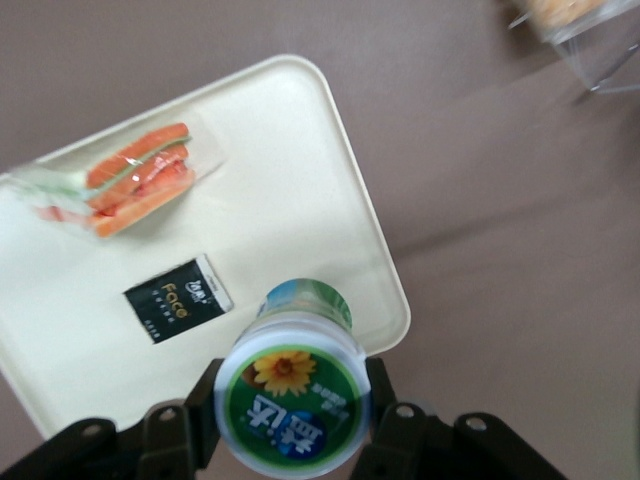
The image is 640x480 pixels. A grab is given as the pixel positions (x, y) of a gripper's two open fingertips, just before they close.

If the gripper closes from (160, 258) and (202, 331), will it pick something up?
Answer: Yes

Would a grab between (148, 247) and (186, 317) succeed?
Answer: No

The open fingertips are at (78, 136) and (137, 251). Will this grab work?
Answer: Yes

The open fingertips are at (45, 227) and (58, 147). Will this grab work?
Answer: Yes

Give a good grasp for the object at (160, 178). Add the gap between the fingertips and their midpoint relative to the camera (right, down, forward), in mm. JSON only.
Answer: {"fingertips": [[72, 147], [120, 247]], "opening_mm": 74, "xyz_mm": [-158, -29, 265]}

